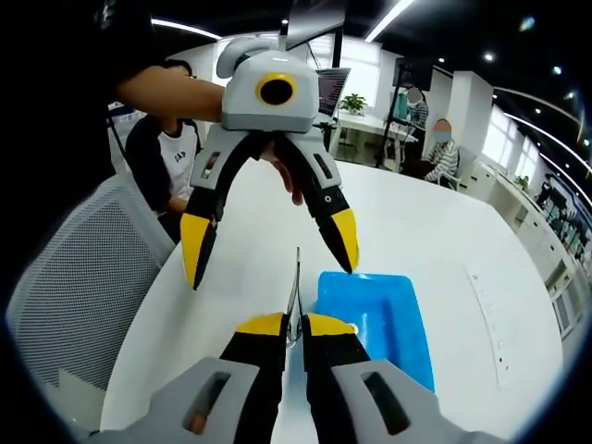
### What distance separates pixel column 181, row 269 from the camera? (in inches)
10.0 inches.

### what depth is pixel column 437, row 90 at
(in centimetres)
261.1 centimetres.

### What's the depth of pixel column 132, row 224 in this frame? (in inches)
8.7 inches.

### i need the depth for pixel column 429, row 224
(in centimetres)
41.9 centimetres.

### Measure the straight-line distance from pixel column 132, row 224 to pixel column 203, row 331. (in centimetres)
19.4 centimetres.

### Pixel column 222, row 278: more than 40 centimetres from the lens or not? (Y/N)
N.

